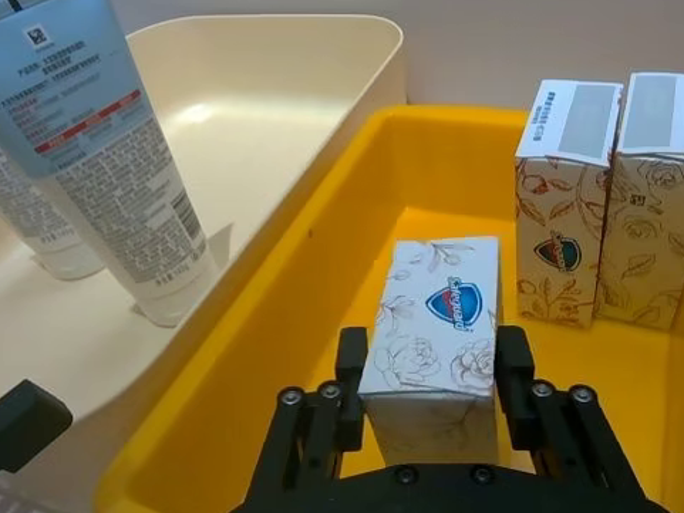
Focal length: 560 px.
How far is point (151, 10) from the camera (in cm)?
48.9
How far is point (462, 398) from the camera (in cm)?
14.6
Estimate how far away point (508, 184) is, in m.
0.316
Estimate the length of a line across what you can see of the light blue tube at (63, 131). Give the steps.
Actual span ≈ 13.8 cm
Edge pixels: (11, 0), (124, 284)
Span in pixels = √((124 − 11)² + (284 − 0)²) = 306 px
